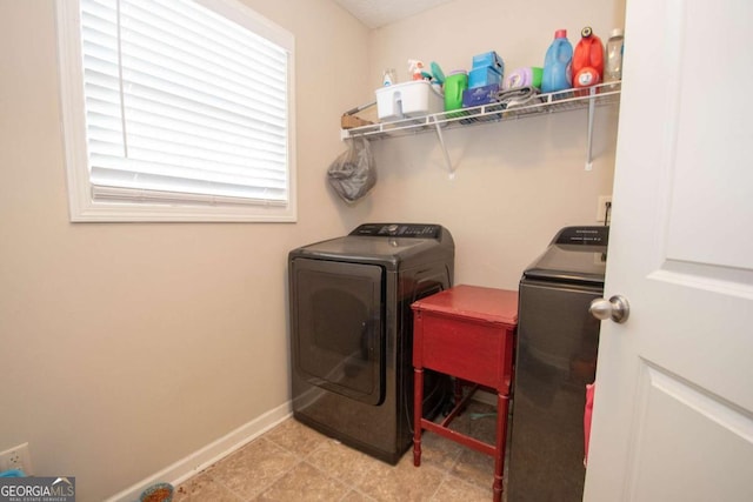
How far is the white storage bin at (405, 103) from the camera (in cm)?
170.2
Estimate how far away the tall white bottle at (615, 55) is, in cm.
132.5
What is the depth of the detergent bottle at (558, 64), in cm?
141.3
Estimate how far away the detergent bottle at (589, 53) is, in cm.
133.2
